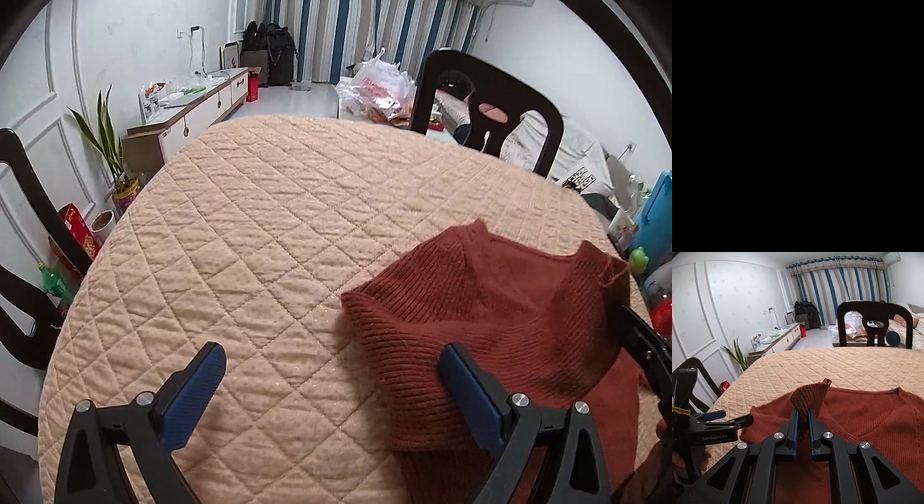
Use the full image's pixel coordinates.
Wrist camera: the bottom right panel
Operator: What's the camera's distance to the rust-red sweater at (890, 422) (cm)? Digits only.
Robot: 14.1
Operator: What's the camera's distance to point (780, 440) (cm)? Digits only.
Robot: 7.2
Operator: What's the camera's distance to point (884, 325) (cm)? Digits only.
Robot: 41.6
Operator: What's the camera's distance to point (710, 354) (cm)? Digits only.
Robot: 113.7
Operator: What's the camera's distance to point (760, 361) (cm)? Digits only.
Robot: 49.1
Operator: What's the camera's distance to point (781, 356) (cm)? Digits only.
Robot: 47.9
